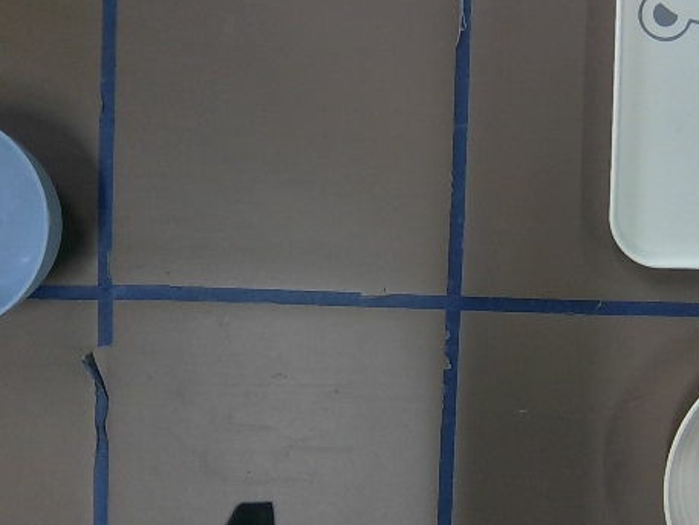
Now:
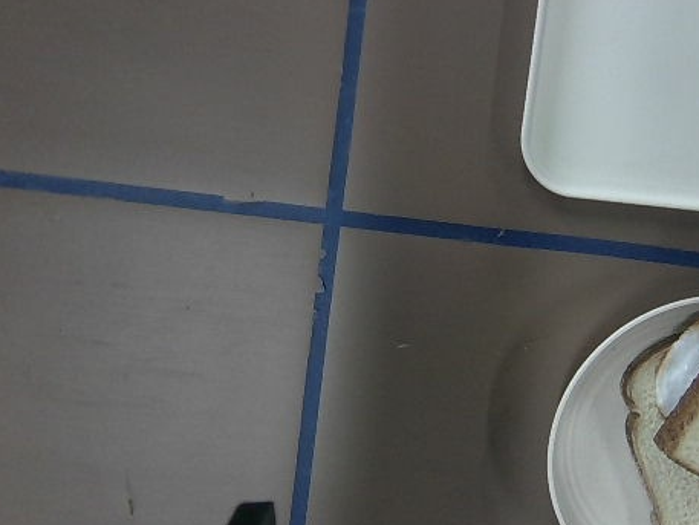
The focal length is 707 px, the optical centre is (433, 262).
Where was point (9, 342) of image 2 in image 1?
[188, 432]
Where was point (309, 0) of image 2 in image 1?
[422, 125]
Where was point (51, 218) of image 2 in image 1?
[219, 323]
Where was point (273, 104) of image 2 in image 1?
[397, 213]
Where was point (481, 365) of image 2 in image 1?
[592, 422]
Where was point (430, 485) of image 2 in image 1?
out of view
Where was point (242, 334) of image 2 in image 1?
[382, 410]
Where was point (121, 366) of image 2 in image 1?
[281, 446]
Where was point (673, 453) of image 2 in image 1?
out of view
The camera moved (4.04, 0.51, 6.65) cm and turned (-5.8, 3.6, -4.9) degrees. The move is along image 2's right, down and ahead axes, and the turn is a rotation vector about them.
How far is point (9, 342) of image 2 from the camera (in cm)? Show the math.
Same point in image 1: (188, 432)
Lens distortion: small
With the camera's turn undone = (188, 432) rotated by (5.8, -3.6, 4.9) degrees = (131, 338)
Disparity in x = 131 - 9 = 122 px
Pixels from centre = 131 - 433 = -302 px
Depth = (focal length * move right - pixels from centre * move ahead) / disparity = (707 * 4.04 - (-302) * 6.65) / 122 = (2856.28 - (-2008.3)) / 122 = 4864.58 / 122 = 39.9 cm
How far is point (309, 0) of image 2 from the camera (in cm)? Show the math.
Same point in image 1: (422, 125)
Lens distortion: small
With the camera's turn undone = (422, 125) rotated by (5.8, -3.6, 4.9) degrees = (392, 46)
Disparity in x = 392 - 309 = 83 px
Pixels from centre = 392 - 433 = -41 px
Depth = (focal length * move right - pixels from centre * move ahead) / disparity = (707 * 4.04 - (-41) * 6.65) / 83 = (2856.28 - (-272.65)) / 83 = 3128.93 / 83 = 37.7 cm
